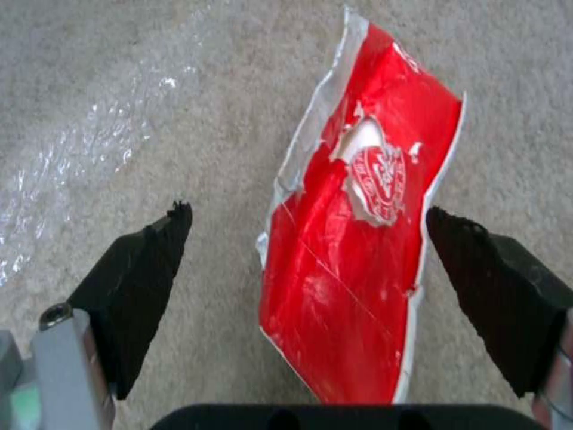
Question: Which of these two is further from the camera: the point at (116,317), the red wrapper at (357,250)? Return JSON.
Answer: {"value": "red wrapper at (357,250)"}

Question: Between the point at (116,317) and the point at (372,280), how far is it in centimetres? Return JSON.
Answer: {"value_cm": 9.8}

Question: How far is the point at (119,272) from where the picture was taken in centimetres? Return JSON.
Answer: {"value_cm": 8.0}

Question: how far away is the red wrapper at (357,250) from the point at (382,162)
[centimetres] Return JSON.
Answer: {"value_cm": 3.4}

